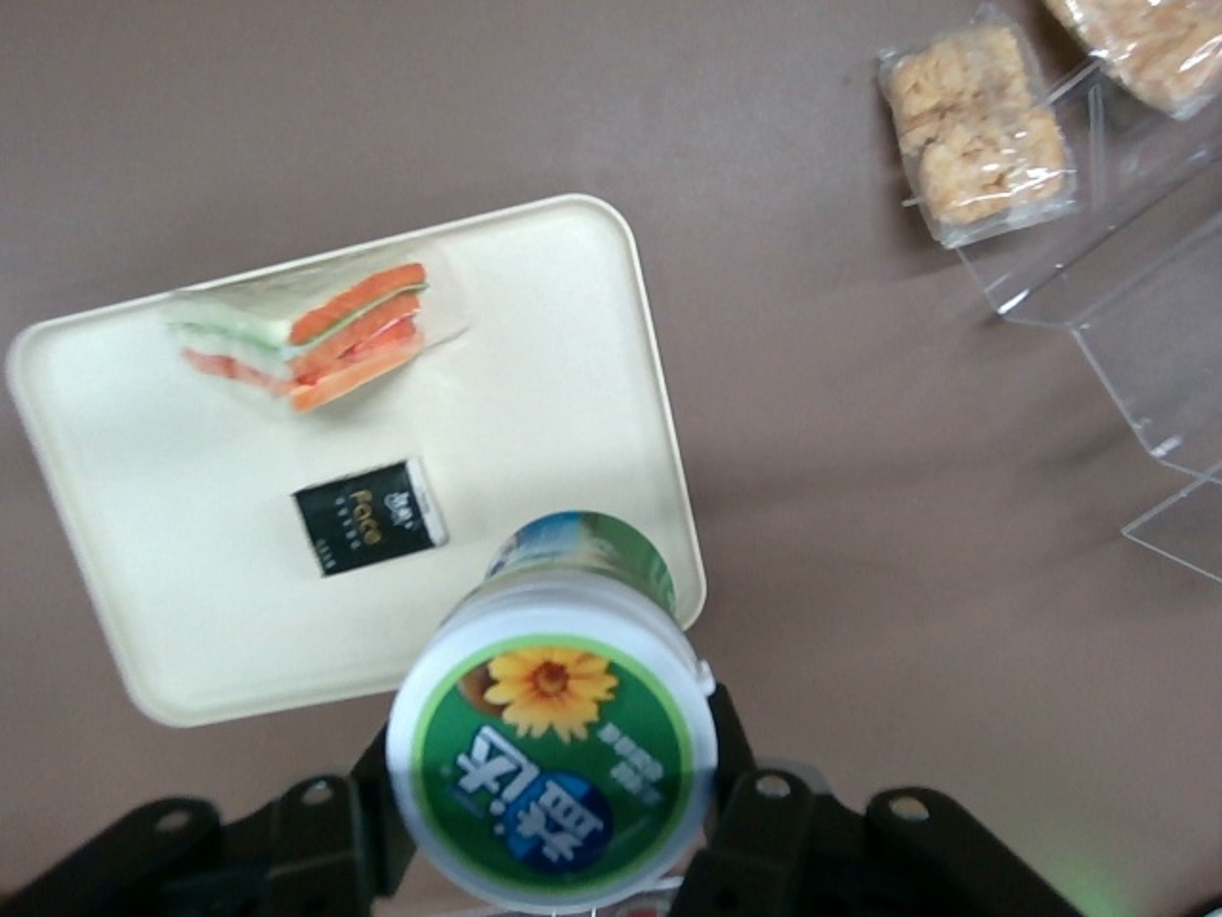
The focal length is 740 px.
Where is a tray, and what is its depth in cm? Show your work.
Location: (537, 415)
Edges: (67, 531), (666, 402)
Span in the image = √((666 − 67)² + (531 − 402)²) = 613 px
Real span ≈ 38.8 cm
Depth = focal length × real span / span in the image = 740 × 38.8 / 613 = 46.8 cm
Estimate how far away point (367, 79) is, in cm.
40.6
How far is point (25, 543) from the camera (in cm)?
47.0
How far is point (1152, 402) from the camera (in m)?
0.421
